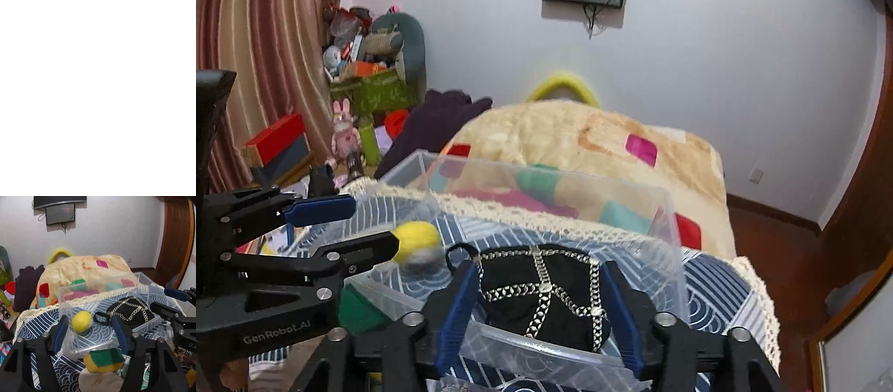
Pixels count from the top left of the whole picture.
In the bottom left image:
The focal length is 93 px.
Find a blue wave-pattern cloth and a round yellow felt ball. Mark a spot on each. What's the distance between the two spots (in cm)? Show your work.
Blue wave-pattern cloth: pixel (63, 366), depth ~ 14.1 cm
Round yellow felt ball: pixel (82, 321), depth ~ 18.5 cm
Difference in the image plane ~ 9.9 cm
Depth difference = 18.5 - 14.1 = 4.4 cm
Total distance = sqrt(difference in the image plane**2 + depth difference**2) = sqrt(9.9**2 + 4.4**2) = 10.8 cm
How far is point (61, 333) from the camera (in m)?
0.082
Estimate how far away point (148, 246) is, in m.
1.522
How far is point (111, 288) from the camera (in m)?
0.276
